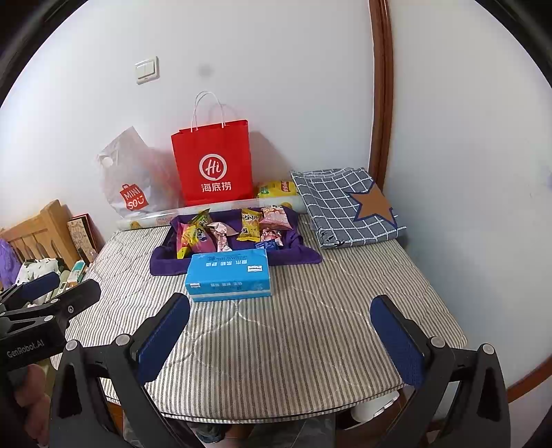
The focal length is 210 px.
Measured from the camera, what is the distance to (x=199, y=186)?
61.3cm

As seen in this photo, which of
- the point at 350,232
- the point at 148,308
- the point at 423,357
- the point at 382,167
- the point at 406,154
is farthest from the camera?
the point at 382,167

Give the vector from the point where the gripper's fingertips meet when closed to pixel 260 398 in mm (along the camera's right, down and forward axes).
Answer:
(-28, 196, 104)

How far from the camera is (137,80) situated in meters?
0.45

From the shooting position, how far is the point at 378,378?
0.806ft

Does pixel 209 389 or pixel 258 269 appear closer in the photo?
pixel 209 389

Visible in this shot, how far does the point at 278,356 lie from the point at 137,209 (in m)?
0.61

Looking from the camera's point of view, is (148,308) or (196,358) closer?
(196,358)

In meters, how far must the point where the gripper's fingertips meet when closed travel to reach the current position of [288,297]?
0.27

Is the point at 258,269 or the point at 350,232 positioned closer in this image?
the point at 258,269

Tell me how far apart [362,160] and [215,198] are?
1.827ft

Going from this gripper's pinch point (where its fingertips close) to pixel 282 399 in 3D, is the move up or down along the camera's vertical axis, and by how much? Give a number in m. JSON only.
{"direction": "down", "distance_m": 0.197}

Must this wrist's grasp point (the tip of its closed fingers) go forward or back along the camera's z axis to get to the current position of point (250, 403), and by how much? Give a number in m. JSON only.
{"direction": "forward", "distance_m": 0.098}

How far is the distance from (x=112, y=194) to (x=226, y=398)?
68.0 cm

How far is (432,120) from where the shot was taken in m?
0.41

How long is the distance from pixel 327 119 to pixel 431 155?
1.192 feet

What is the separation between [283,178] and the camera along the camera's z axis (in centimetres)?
74.8

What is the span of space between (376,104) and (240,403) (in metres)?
0.89

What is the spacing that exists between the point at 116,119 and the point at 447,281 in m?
1.17

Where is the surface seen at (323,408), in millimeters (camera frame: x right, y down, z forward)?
(61, 245, 219)

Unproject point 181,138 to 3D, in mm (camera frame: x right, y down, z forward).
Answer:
(-277, -272, 511)

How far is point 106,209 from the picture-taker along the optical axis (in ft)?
2.27

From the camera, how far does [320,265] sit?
457mm

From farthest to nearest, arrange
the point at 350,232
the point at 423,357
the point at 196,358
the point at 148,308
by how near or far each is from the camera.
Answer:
the point at 350,232 > the point at 148,308 > the point at 196,358 > the point at 423,357

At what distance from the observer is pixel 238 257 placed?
397 millimetres

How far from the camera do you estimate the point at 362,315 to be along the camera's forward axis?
346 mm

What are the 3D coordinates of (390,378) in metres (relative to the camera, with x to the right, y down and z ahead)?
(0.171, 0.225, 0.240)
